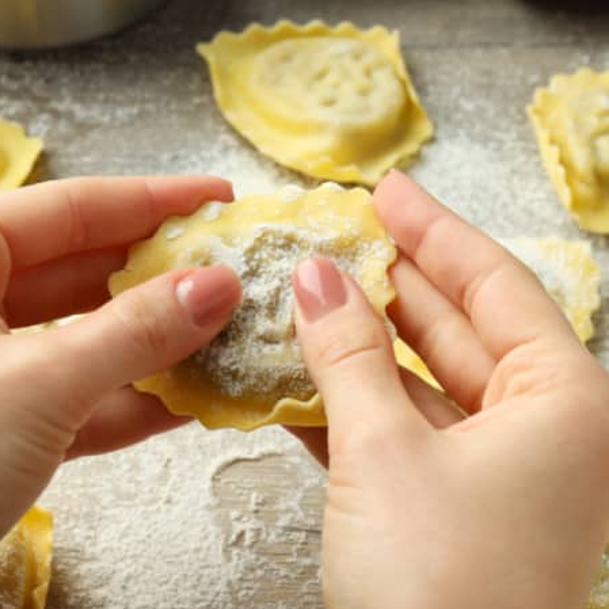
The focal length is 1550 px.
the ravioli located at 267,301 ↔ the spot at pixel 246,524 distance: 3.3 inches
the spot at pixel 540,185 ↔ the spot at pixel 48,168 distance: 6.6 inches
foreground pick, the ravioli located at 267,301 vs the spot at pixel 540,185: the ravioli located at 267,301
the spot at pixel 18,316-to-spot at pixel 48,168 depth gap: 4.2 inches
the spot at pixel 246,524 camera range: 17.7 inches
